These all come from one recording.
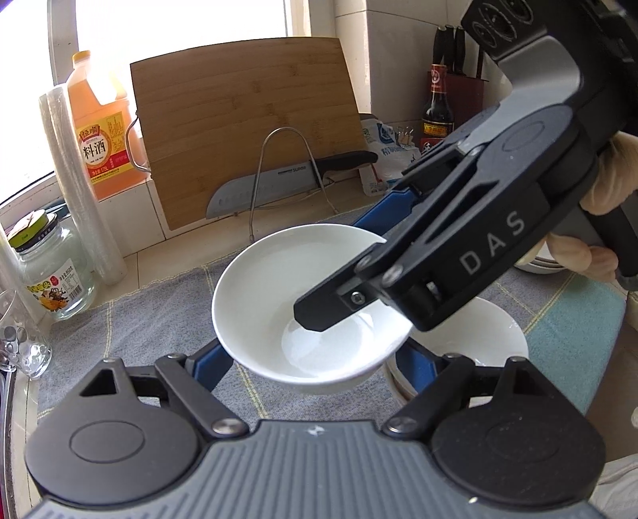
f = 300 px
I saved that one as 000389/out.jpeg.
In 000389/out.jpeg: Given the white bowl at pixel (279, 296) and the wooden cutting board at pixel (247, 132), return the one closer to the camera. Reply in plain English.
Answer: Of the wooden cutting board at pixel (247, 132) and the white bowl at pixel (279, 296), the one nearer the lens is the white bowl.
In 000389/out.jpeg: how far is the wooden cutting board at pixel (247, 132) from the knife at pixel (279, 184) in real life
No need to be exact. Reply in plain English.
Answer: The real-world distance between the knife at pixel (279, 184) and the wooden cutting board at pixel (247, 132) is approximately 92mm.
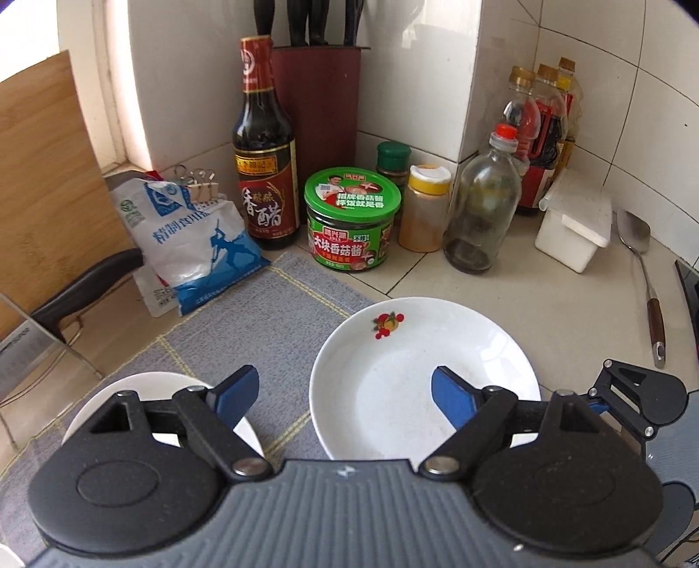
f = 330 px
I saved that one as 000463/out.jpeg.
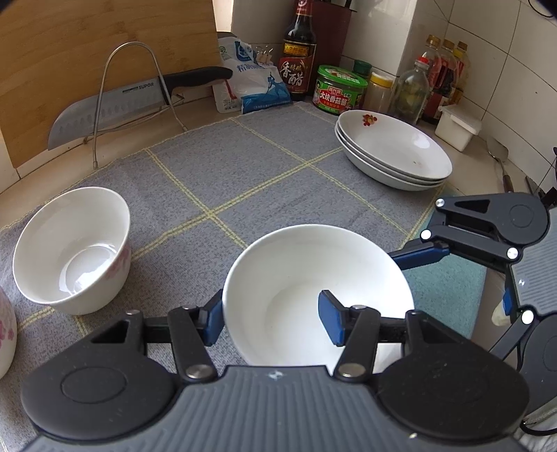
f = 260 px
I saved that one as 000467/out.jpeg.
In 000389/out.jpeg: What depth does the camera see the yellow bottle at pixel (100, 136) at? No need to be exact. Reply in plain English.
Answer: Judging by eye, the yellow bottle at pixel (100, 136) is 324mm from the camera.
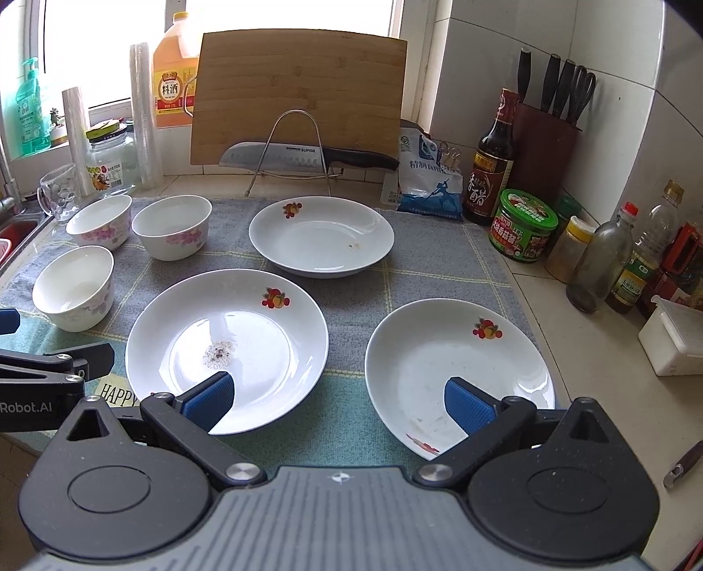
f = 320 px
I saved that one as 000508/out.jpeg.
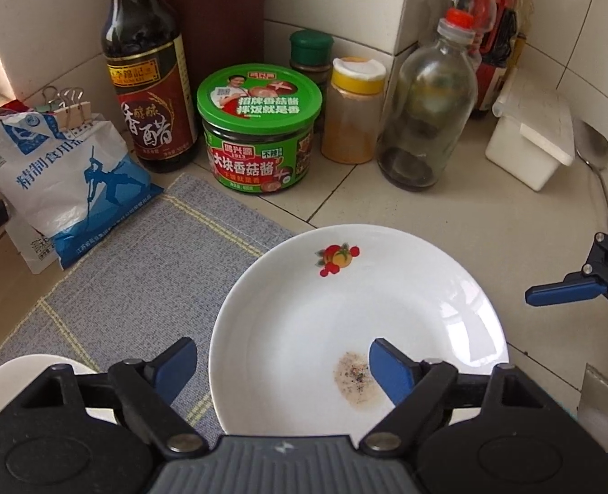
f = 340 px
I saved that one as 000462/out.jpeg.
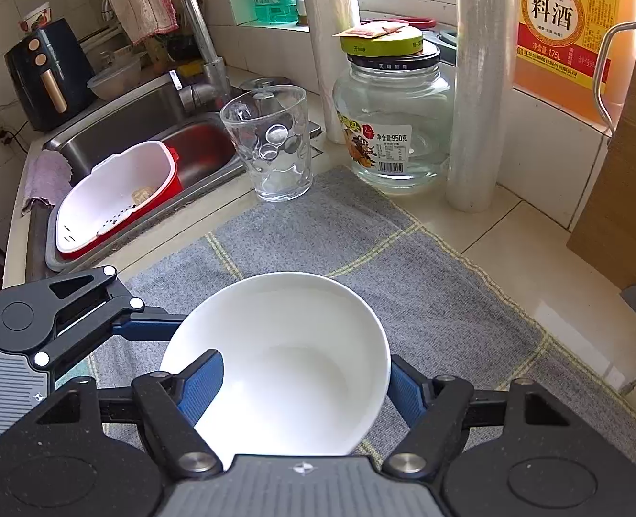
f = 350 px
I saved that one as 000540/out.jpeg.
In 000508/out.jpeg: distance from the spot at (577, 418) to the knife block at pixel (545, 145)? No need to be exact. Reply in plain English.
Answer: Going straight from the spot at (577, 418) to the knife block at pixel (545, 145) covers 547mm.
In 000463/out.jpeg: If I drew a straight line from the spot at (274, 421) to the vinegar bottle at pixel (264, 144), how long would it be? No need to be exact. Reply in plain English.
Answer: The actual distance between the spot at (274, 421) and the vinegar bottle at pixel (264, 144) is close to 259mm.
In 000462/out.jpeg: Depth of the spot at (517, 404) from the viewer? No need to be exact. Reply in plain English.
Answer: The z-distance from the camera to the spot at (517, 404) is 74mm.
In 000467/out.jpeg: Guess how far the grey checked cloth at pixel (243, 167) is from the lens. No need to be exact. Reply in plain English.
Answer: In camera coordinates, the grey checked cloth at pixel (243, 167) has a depth of 307mm.
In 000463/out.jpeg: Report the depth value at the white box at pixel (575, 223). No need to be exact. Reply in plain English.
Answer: The camera's distance to the white box at pixel (575, 223) comes out to 339mm.
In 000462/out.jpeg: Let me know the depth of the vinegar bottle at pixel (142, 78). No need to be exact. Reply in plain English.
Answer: The vinegar bottle at pixel (142, 78) sits 222mm from the camera.
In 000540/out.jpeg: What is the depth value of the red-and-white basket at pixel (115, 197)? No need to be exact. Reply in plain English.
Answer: The red-and-white basket at pixel (115, 197) has a depth from the camera of 511mm.
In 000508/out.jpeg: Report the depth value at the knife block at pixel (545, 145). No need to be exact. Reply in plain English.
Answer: The camera sees the knife block at pixel (545, 145) at a depth of 429mm.
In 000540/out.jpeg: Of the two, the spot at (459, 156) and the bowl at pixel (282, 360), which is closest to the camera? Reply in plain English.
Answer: Looking at the spot at (459, 156) and the bowl at pixel (282, 360), the camera sits closer to the bowl at pixel (282, 360).
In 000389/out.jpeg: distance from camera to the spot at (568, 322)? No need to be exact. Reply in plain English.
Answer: The camera sees the spot at (568, 322) at a depth of 262mm.
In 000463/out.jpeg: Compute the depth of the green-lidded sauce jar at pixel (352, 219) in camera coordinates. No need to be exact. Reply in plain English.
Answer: The camera sees the green-lidded sauce jar at pixel (352, 219) at a depth of 308mm.
